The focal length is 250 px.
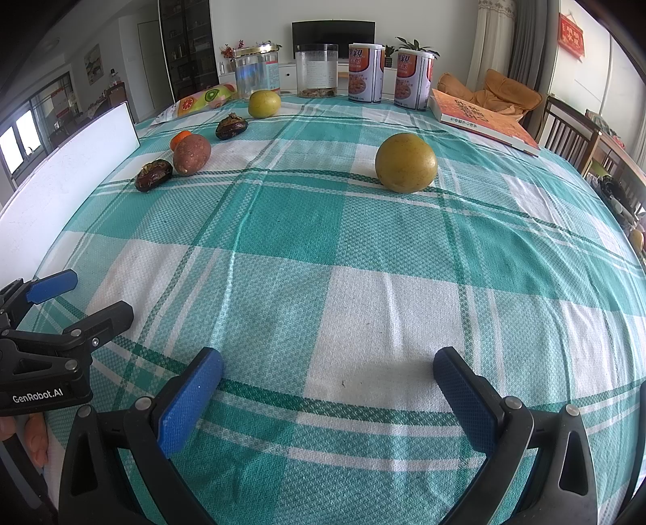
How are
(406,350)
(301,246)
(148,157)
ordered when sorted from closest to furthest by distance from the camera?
(406,350), (301,246), (148,157)

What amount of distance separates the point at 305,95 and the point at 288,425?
506 millimetres

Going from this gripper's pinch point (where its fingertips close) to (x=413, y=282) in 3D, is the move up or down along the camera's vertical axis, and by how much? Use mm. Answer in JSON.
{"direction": "up", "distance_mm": 34}

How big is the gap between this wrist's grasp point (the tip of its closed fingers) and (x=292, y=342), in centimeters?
2.4

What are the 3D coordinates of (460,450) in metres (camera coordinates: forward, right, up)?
(0.079, 0.060, -0.077)

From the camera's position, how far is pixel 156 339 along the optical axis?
0.11 meters

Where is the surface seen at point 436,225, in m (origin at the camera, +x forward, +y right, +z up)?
(0.163, 0.078, 0.037)

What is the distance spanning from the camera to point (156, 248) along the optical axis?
155mm

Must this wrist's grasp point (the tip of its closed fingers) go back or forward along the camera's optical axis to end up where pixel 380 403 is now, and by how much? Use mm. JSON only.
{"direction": "back", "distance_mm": 33}

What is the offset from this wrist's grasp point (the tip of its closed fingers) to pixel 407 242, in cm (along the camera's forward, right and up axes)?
(2.4, 5.1, 5.9)

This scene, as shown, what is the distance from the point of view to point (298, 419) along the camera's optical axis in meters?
0.09

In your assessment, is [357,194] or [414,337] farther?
[357,194]

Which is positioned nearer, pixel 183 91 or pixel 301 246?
pixel 301 246

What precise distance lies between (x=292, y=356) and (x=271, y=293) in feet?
0.12

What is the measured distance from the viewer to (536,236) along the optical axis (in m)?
0.16

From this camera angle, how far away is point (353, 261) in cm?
14.3

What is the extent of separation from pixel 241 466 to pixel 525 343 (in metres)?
0.16

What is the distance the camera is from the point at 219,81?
2.06 meters

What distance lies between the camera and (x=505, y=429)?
0.05 meters

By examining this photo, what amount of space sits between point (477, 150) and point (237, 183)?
293 millimetres

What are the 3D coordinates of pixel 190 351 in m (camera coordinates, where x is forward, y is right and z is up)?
(0.108, -0.069, -0.037)

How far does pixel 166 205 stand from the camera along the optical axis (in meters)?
0.18

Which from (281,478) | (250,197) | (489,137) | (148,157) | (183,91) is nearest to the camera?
(281,478)

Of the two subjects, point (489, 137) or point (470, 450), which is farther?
point (489, 137)

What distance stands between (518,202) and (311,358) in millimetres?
245

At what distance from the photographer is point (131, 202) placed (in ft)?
0.64

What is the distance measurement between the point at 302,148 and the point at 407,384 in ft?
0.78
